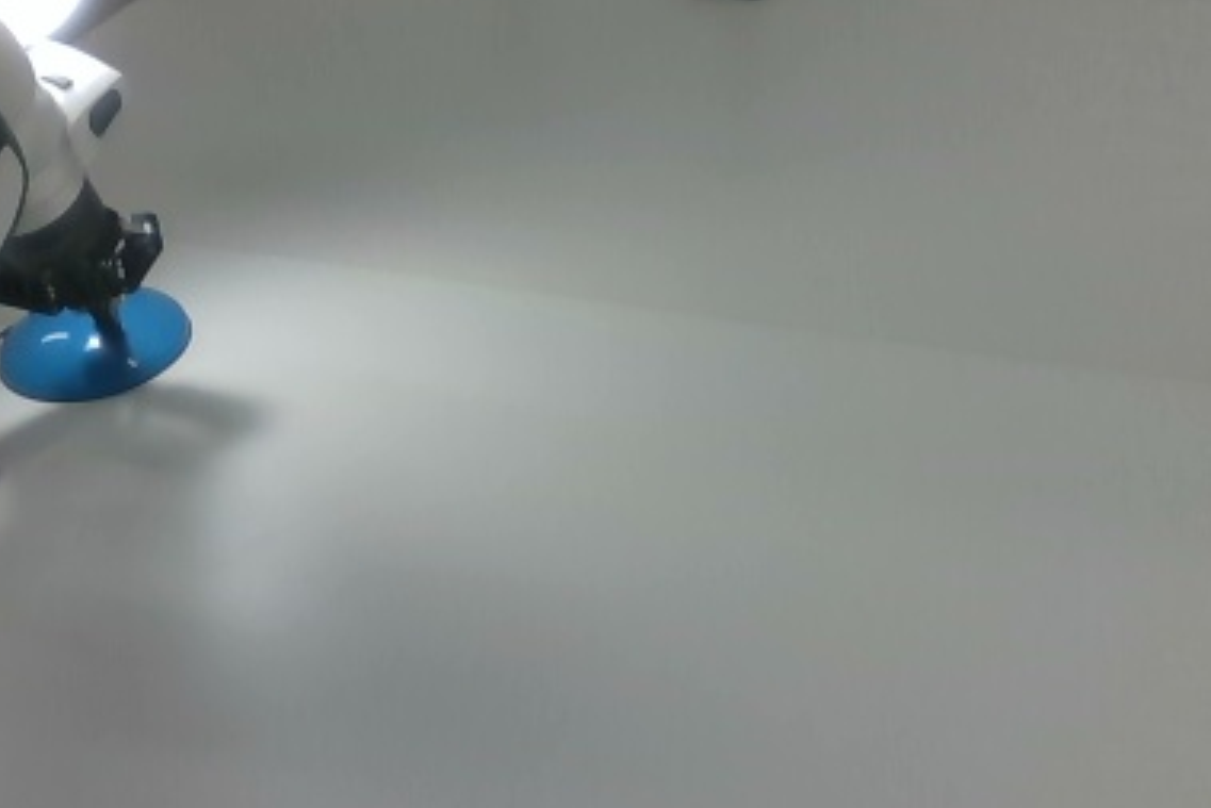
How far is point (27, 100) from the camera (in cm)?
112.5
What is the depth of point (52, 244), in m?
1.228
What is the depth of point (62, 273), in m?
1.297
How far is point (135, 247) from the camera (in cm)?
130.1
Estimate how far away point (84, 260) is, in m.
1.280
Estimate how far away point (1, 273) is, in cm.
129.6
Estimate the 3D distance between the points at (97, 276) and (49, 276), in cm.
3.4
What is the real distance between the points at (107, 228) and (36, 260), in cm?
5.7
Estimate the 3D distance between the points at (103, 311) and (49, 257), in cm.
12.1
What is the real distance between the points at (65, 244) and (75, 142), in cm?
7.6
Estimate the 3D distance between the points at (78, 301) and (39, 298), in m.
0.027
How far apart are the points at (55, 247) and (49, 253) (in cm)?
0.6
